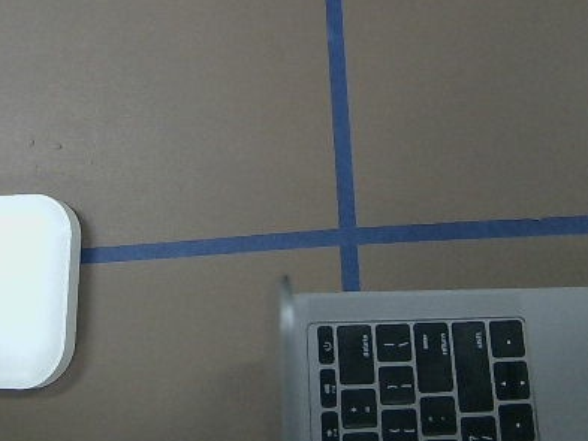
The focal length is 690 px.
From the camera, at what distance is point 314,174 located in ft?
1.390

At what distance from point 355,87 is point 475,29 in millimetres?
78

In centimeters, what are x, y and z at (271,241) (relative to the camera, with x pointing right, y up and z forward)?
(-1.4, -1.3, 42.1)

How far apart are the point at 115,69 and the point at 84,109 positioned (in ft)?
0.114

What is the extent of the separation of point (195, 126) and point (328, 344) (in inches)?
6.30

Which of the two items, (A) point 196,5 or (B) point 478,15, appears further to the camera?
(A) point 196,5

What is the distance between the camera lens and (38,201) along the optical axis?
43.2cm

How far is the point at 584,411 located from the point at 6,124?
15.39 inches

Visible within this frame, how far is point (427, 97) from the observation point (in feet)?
1.380

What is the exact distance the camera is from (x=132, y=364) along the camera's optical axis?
16.63 inches

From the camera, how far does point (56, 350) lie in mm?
417

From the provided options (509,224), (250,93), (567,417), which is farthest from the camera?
(250,93)

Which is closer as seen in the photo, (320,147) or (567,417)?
(567,417)

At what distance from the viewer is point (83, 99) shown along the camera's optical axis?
0.456 m

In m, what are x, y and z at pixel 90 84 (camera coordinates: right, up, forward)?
(-0.138, 0.092, 0.456)

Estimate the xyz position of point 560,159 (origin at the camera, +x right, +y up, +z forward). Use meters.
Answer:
(0.148, 0.035, 0.404)

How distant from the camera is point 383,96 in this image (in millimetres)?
425

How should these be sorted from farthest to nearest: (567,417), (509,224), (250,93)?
(250,93) > (509,224) > (567,417)

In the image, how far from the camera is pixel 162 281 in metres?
0.428

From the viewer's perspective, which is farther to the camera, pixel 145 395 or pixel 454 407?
pixel 145 395

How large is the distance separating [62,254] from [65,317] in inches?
1.53

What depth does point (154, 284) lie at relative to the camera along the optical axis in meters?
0.428

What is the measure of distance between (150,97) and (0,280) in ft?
0.495
